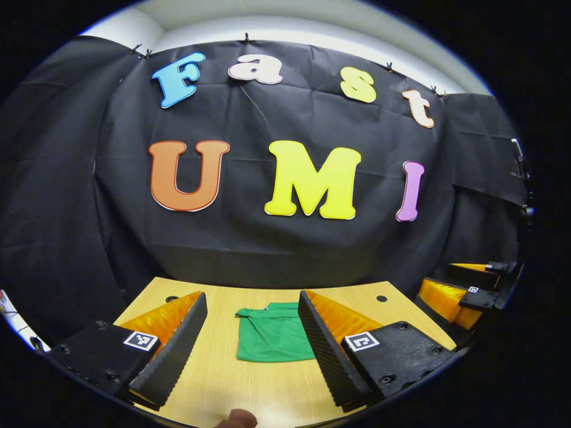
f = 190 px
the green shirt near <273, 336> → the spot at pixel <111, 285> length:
28.4 inches
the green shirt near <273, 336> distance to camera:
17.4 inches
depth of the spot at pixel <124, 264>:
22.4 inches
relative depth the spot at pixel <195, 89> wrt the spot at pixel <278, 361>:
8.1 inches
